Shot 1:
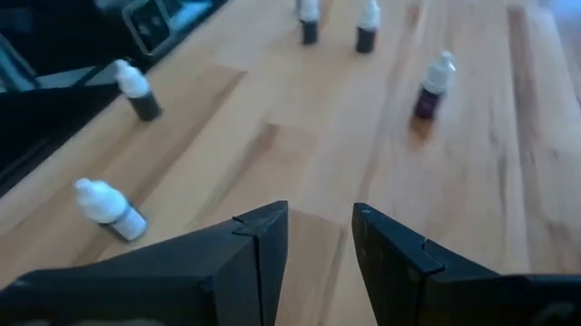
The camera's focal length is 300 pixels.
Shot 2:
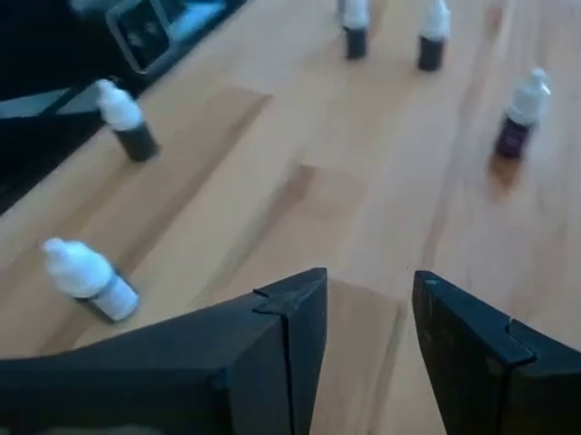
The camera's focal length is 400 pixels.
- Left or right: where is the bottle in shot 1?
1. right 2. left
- 2
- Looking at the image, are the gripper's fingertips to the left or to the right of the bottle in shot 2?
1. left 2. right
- 2
